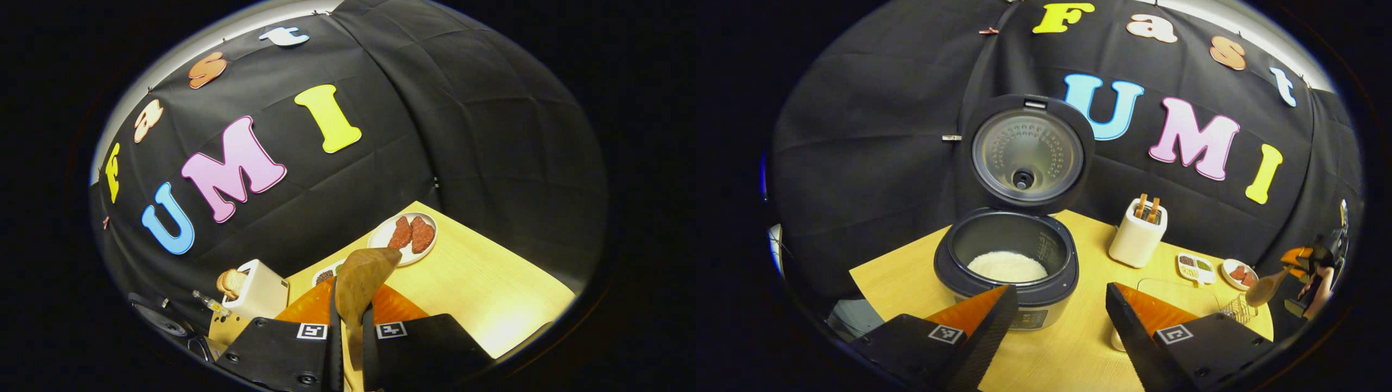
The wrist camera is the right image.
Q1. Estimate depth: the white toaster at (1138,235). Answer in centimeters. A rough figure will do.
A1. 47

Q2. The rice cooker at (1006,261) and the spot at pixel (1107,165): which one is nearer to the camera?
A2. rice cooker at (1006,261)

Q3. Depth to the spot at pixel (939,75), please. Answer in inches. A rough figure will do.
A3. 26

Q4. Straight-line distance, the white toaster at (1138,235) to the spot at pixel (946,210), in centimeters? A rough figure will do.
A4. 97

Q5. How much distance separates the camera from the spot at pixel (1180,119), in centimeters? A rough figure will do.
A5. 58

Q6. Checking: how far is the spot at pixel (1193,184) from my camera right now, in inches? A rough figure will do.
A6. 24

